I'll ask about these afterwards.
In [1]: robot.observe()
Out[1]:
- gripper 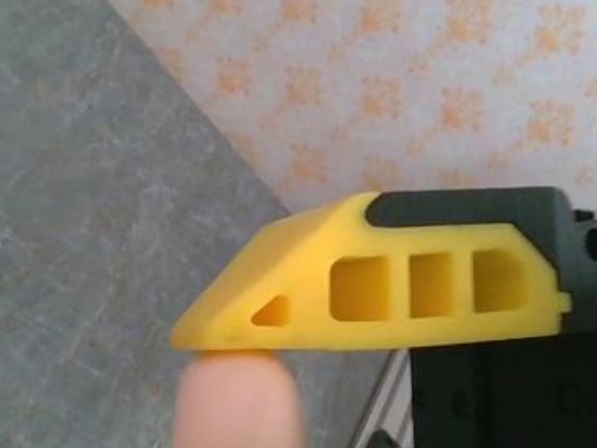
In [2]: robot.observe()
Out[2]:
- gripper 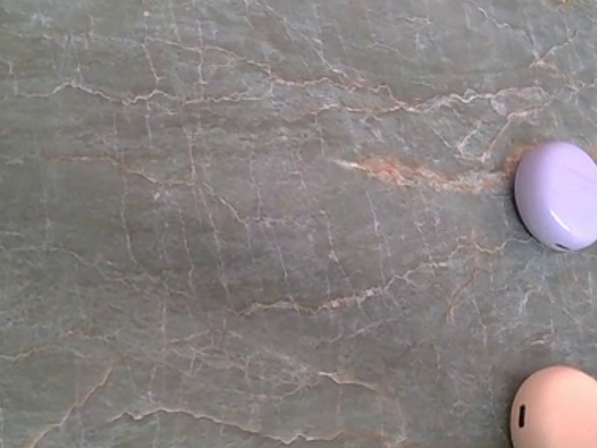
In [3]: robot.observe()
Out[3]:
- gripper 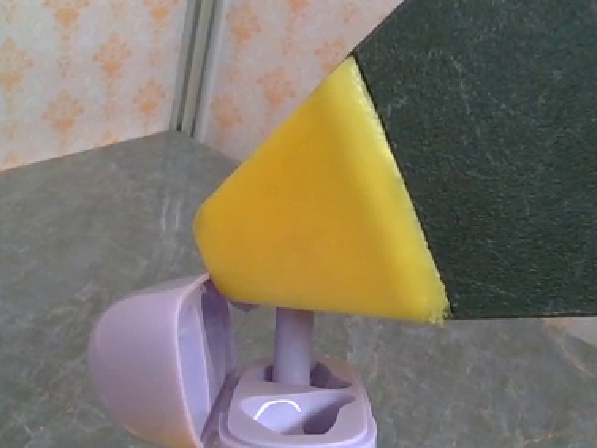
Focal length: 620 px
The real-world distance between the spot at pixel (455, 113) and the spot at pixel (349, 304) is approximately 2.9 cm.
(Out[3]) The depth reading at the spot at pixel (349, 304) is 8.6 cm.
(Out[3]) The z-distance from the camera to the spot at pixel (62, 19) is 68.6 cm.
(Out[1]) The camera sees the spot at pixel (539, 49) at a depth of 66.1 cm.
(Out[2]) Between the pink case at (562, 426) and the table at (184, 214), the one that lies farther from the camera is the pink case.
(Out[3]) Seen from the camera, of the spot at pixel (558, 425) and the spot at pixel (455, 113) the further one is the spot at pixel (558, 425).
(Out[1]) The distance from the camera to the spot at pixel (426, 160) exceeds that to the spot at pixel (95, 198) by 19.2 cm.
